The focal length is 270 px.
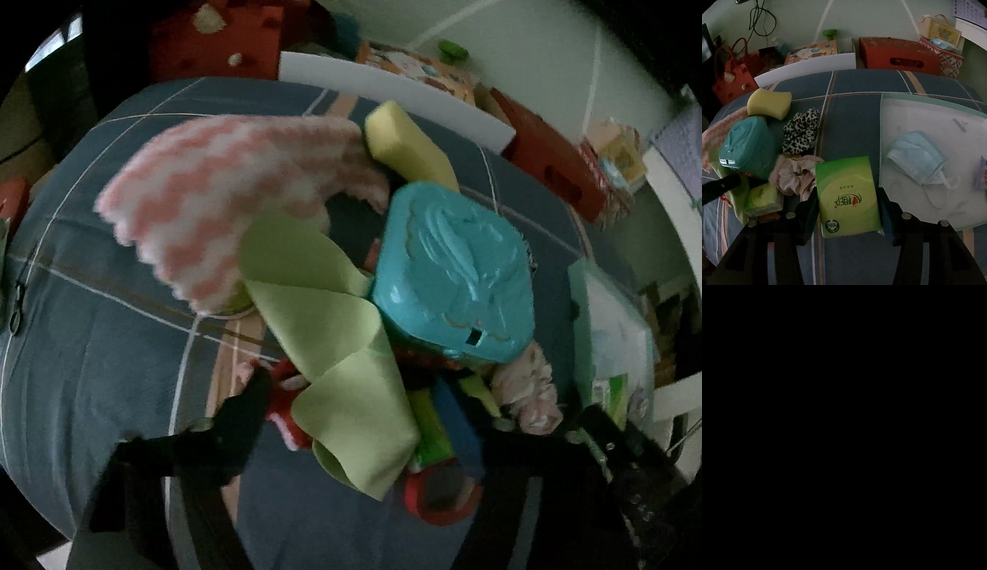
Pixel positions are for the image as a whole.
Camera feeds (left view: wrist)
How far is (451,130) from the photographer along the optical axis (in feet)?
1.039

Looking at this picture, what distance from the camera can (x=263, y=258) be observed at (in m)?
0.092

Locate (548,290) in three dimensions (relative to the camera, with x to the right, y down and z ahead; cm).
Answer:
(21.1, -1.2, 23.0)

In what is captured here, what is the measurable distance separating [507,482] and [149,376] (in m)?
0.178

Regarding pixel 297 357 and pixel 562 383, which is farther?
pixel 562 383

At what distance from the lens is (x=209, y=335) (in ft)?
0.478

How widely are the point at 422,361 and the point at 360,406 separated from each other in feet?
0.182

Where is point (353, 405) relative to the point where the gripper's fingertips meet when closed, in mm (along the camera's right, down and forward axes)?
(2, 9, -23)

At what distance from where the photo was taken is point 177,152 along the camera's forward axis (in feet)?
0.212

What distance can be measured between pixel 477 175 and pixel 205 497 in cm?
35.9

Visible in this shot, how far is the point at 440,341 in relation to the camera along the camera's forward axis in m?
0.096

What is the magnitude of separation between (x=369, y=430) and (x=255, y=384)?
0.051 metres

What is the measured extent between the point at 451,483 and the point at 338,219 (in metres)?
0.206

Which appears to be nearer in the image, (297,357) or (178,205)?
(178,205)

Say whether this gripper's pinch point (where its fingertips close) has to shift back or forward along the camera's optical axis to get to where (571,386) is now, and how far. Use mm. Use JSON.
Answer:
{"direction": "forward", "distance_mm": 62}

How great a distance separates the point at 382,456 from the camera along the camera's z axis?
0.104 metres

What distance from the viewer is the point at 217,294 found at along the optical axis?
0.089 m

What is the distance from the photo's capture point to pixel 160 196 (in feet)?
0.195

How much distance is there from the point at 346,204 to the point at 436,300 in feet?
0.453

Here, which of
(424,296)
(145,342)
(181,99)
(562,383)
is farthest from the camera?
(181,99)

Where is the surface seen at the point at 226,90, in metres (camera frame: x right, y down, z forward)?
(-0.161, -0.275, 0.243)

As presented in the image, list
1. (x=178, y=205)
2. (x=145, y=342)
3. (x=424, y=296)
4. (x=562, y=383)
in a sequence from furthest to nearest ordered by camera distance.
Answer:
(x=562, y=383) > (x=145, y=342) > (x=424, y=296) > (x=178, y=205)

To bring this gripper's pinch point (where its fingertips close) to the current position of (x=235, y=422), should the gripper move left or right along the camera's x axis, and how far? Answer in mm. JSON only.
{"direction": "left", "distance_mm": 35}

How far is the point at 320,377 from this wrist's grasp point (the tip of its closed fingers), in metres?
0.023

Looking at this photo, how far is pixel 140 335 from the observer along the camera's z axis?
0.432ft

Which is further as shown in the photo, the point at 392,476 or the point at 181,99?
the point at 181,99

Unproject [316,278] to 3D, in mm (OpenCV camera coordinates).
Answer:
(-12, -8, 99)
